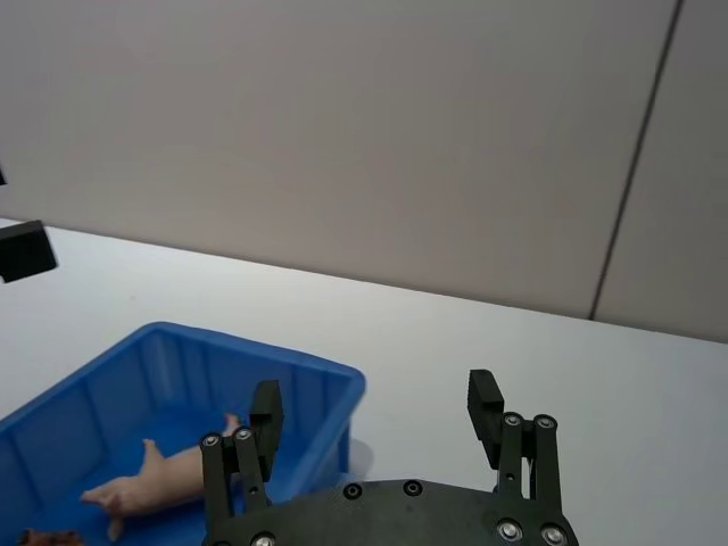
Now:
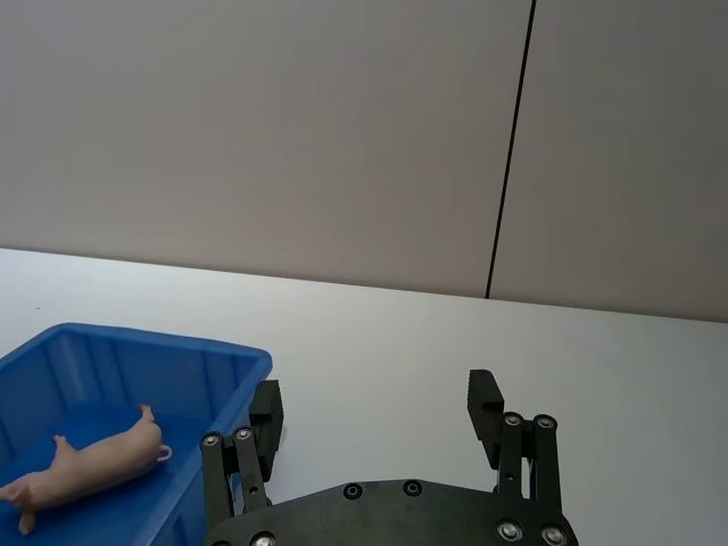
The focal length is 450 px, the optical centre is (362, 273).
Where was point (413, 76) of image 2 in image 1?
[528, 70]
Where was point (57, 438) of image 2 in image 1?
[146, 441]
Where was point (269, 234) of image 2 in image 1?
[356, 237]
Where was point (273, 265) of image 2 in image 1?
[358, 269]
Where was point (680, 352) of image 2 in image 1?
out of view
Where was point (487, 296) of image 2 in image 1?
[591, 317]
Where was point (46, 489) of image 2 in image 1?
[134, 497]
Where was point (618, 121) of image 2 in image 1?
out of view
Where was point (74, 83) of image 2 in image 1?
[176, 79]
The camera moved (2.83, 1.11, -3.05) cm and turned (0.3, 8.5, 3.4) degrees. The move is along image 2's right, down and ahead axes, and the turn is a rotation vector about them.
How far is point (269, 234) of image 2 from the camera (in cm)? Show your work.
In image 1: (356, 237)
Lens distortion: small
With the camera's turn undone = (356, 237) rotated by (-0.3, -8.5, -3.4) degrees = (287, 241)
Parallax in x = 287 - 269 = 18 px
Pixels from centre = 287 - 362 = -75 px
Depth = (focal length · move right - pixels from centre · move ahead) / parallax = (450 · 2.83 - (-75) · (-3.05)) / 18 = (1273.5 - 228.75) / 18 = 1044.75 / 18 = 58.0 cm
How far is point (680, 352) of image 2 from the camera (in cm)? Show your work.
In image 1: out of view, so can't triangulate
Depth ≈ 46.4 cm
